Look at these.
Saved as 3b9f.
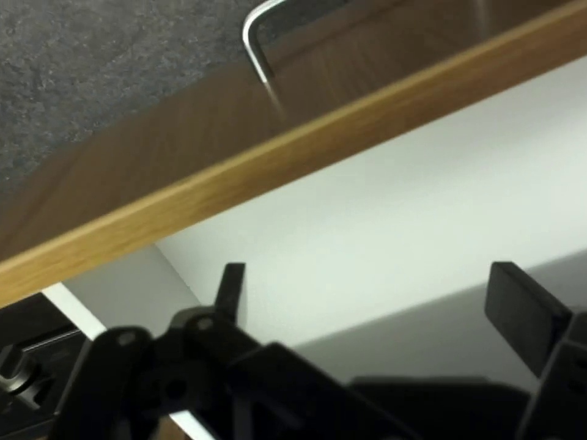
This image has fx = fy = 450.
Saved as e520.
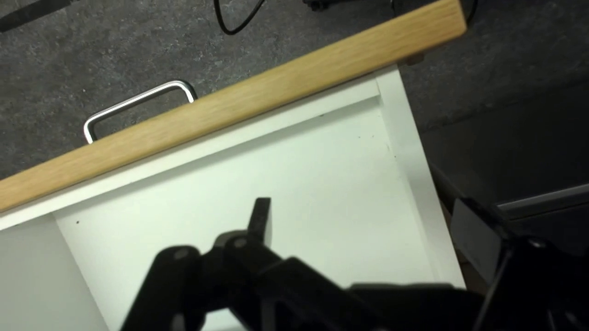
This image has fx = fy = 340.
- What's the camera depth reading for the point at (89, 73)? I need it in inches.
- 44.8 inches
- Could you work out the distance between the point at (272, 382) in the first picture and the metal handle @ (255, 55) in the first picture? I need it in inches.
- 6.5 inches
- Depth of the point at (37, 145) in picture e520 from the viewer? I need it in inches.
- 49.0 inches
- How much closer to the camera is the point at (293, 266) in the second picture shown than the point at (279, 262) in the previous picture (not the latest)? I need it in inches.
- 9.8 inches
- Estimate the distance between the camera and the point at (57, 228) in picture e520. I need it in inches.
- 14.8 inches
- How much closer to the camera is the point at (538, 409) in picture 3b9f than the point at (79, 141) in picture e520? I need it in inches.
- 44.2 inches
